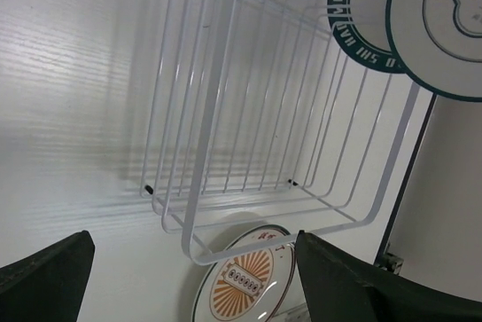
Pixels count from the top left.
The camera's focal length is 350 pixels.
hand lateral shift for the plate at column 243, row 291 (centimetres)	right 5.9
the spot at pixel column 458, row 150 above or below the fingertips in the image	above
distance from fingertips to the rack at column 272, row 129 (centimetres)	31.3
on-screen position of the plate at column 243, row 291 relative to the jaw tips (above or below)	below
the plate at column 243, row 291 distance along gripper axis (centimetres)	13.6
